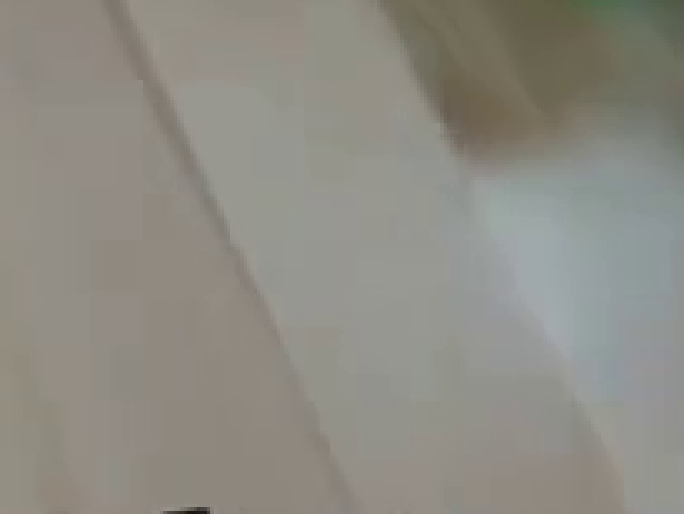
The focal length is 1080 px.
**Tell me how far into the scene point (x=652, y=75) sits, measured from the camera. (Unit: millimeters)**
~210 mm.

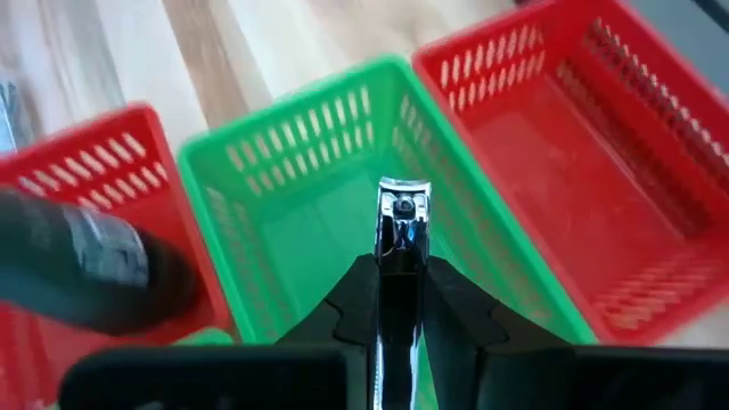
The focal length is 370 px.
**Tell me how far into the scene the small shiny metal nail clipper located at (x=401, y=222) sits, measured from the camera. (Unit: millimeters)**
~99 mm.

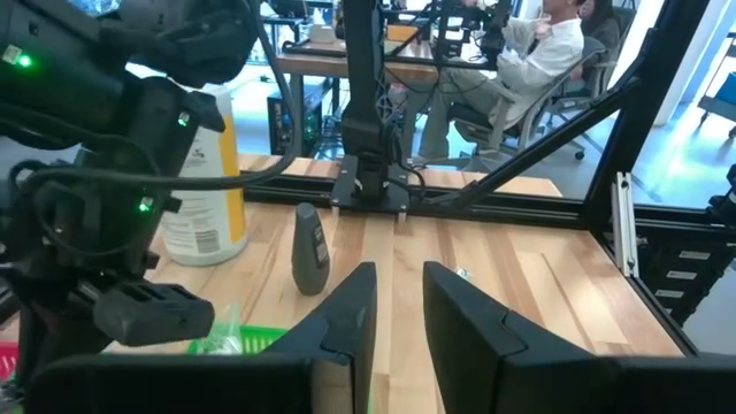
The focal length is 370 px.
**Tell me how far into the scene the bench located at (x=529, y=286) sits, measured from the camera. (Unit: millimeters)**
~482 mm.

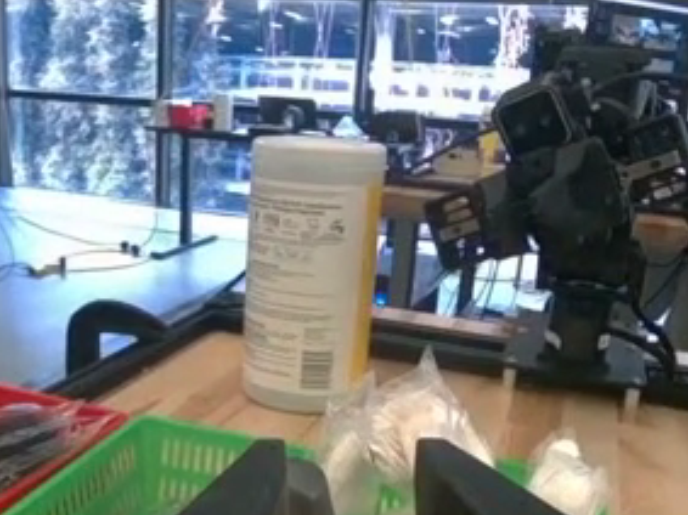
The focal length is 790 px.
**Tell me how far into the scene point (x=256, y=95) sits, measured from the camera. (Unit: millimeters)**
~5059 mm.

